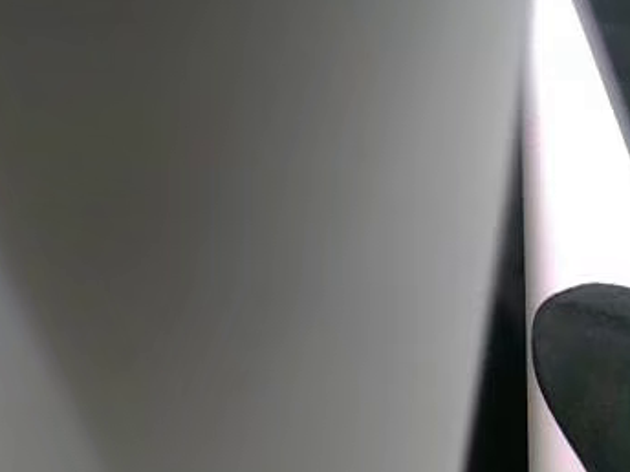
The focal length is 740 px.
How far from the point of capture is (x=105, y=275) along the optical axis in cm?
6.7

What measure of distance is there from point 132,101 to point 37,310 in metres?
0.022

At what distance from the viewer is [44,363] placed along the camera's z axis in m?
0.066

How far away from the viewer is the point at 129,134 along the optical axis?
0.069 meters

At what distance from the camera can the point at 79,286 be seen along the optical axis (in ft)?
0.216

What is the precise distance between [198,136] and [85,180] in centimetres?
2.1

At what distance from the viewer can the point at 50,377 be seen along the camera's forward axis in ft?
0.221

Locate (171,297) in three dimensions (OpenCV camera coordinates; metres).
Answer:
(-0.015, 0.006, 0.076)

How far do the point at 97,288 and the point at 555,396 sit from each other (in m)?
0.055

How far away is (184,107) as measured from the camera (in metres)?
0.080

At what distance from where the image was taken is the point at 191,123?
82 mm

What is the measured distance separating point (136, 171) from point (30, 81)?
12mm

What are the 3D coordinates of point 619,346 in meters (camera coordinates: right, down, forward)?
(0.032, 0.012, 0.080)

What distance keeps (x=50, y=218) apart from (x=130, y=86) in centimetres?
1.6

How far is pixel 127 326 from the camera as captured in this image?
2.83 inches

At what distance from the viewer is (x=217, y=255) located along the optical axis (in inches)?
3.26

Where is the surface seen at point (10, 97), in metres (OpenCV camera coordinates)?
(-0.026, -0.012, 0.062)
